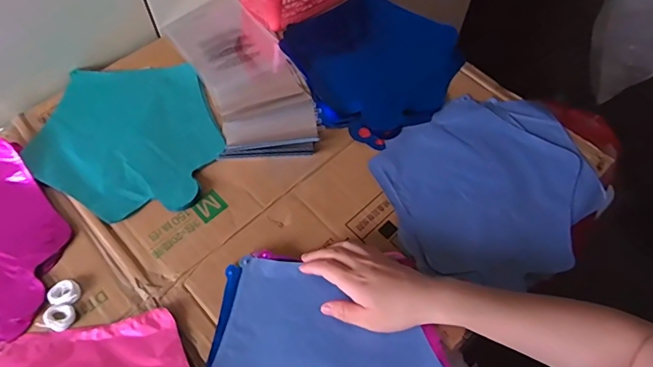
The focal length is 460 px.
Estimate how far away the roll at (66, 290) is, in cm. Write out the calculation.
Endpoints: (47, 292), (81, 292)
True span ~ 3.5 cm
Span in the image = 81 - 47 = 34 px
Depth = focal length * true span / span in the image = 460 * 3.5 / 34 = 47.4 cm
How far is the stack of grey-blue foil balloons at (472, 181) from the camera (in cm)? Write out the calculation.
Endpoints: (445, 104), (548, 276)
True span ~ 24.4 cm
Span in the image = sqrt((548 - 445)**2 + (276 - 104)**2) = 200 px
Depth = focal length * true span / span in the image = 460 * 24.4 / 200 = 56.1 cm
